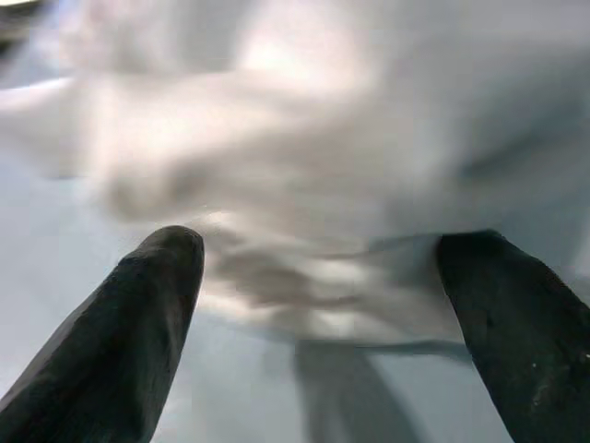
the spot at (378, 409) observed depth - 10 cm.
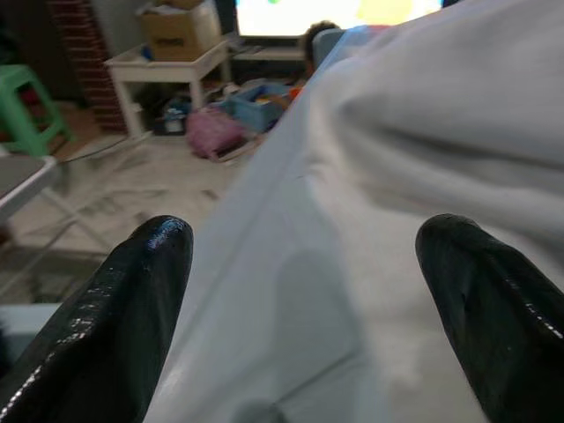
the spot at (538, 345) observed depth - 6 cm.
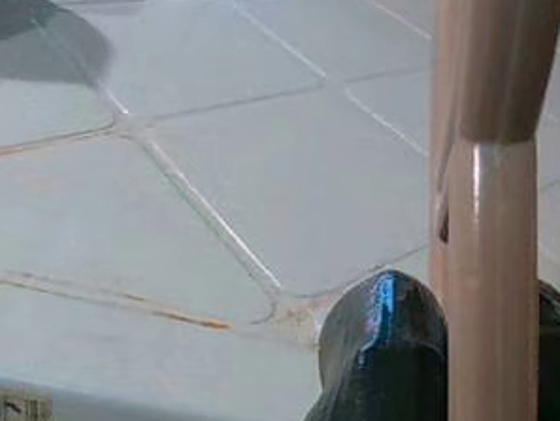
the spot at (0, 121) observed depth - 28 cm.
